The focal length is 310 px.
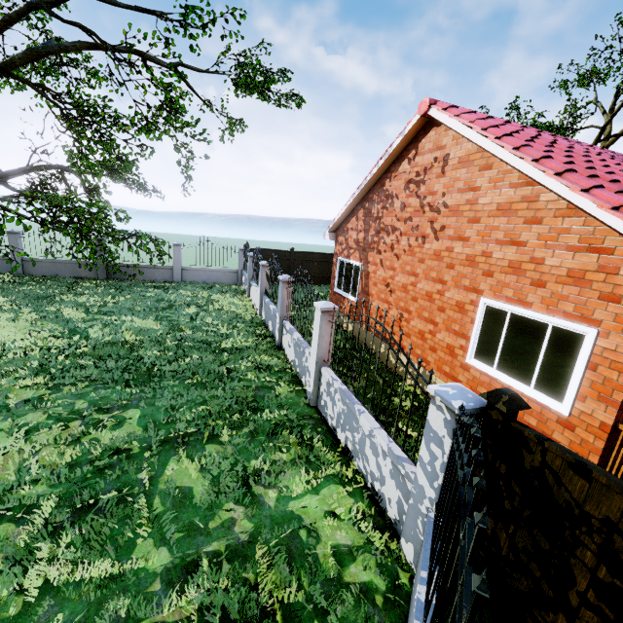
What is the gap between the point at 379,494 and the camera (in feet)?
15.3

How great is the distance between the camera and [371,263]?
33.4 ft

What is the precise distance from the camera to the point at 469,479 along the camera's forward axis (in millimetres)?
1693

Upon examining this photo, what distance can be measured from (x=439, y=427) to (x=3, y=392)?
8216mm

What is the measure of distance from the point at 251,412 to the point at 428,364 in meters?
4.37

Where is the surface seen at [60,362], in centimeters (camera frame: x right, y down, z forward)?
(-615, 125, 764)

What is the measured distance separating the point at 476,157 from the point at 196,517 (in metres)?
7.97

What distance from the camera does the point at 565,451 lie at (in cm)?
247

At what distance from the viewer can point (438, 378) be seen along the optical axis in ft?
24.1

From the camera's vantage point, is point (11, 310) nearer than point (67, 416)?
No

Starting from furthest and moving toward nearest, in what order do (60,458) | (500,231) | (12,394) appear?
(12,394), (500,231), (60,458)

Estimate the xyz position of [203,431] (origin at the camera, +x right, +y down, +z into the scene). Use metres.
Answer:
(-2.02, 2.25, 5.84)

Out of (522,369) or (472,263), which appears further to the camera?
(472,263)

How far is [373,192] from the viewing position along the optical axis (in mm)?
10055

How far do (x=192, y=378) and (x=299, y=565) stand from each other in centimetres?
495

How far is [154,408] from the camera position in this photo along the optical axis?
641cm

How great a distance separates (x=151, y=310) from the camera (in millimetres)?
12508

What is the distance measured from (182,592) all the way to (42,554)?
1645 millimetres

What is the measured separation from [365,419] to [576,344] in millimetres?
3374

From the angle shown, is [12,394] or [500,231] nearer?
[500,231]

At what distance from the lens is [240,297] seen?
15.8 metres

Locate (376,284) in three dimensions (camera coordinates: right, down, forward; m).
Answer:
(2.06, -0.85, 9.90)

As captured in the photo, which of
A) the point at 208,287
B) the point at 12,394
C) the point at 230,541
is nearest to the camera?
the point at 230,541
